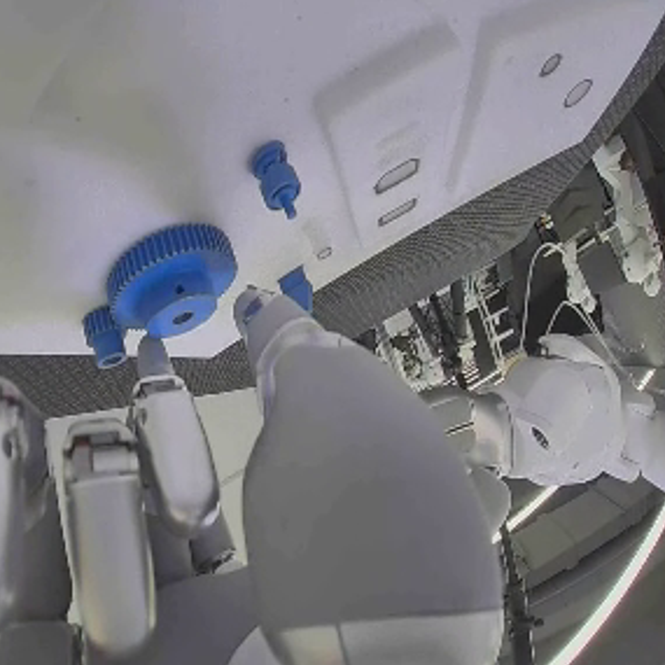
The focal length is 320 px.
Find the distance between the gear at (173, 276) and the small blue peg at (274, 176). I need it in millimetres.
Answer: Looks like 52 millimetres.
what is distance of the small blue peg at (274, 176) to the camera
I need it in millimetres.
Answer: It's about 103 millimetres away.
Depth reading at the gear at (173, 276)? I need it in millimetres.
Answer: It's 115 millimetres away.
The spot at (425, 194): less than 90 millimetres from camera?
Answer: no
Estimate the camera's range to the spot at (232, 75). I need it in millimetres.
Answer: Approximately 73 millimetres.
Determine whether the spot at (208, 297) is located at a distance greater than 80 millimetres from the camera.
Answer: yes
